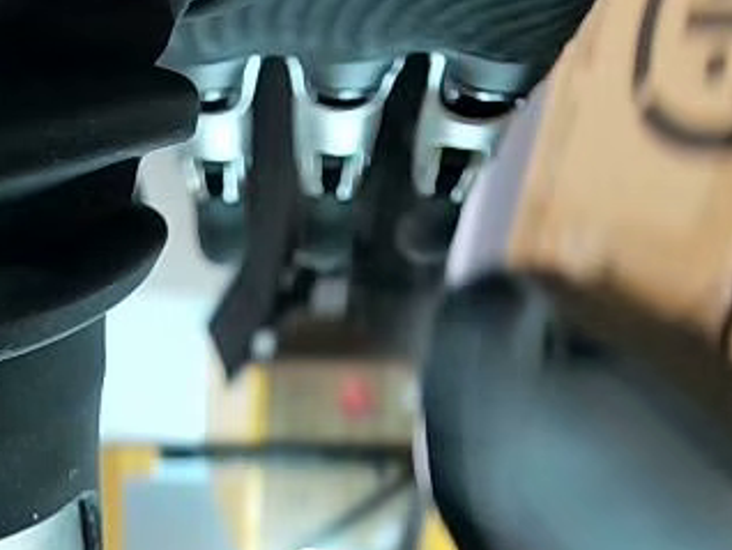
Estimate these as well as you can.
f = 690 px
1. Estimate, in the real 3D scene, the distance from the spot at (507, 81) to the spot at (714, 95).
6 inches
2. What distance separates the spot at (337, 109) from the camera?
6 inches
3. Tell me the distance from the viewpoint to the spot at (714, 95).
10 inches
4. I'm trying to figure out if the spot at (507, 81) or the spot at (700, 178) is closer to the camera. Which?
The spot at (507, 81)
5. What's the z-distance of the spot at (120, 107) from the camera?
2 inches
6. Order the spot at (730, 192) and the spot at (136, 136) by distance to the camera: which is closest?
The spot at (136, 136)
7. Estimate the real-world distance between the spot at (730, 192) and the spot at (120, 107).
9 inches
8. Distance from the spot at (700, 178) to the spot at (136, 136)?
9 inches
